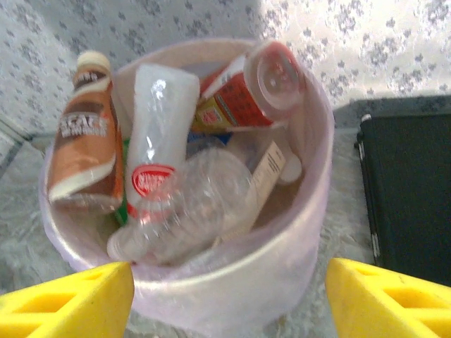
Does a push to the right in the image carry the white bottle seen at (158,141) toward or away from the brown bottle seen at (83,137)? Away from
To keep the brown bottle seen at (83,137) from colliding with the white bottle seen at (158,141), which sideways direction in the image should it not be moved, right or left? Right
